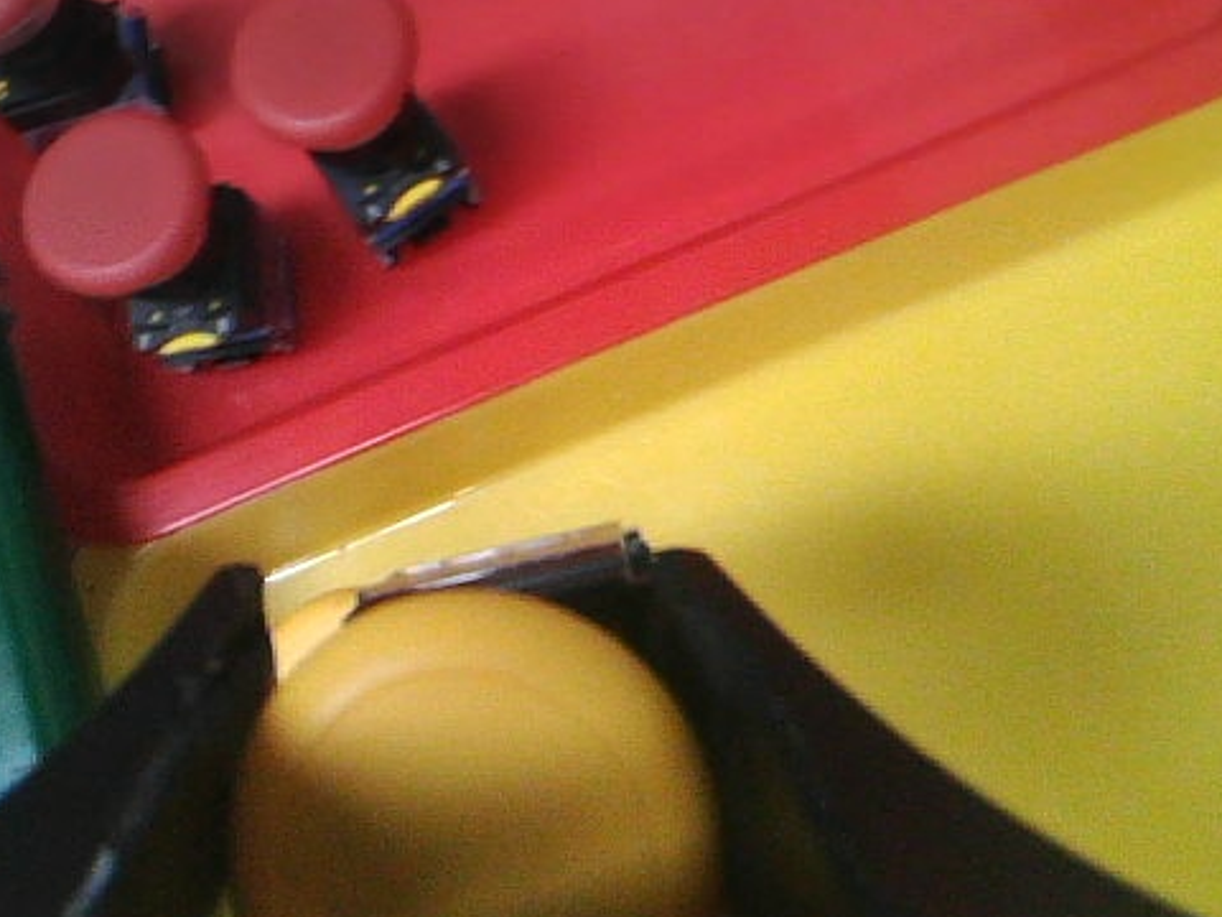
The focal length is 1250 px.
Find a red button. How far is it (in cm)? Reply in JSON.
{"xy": [324, 52], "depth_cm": 24.9}
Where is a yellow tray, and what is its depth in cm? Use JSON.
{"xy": [971, 447], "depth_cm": 28.4}
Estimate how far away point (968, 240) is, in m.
0.28
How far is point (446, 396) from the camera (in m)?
0.27
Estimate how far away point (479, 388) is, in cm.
27.2
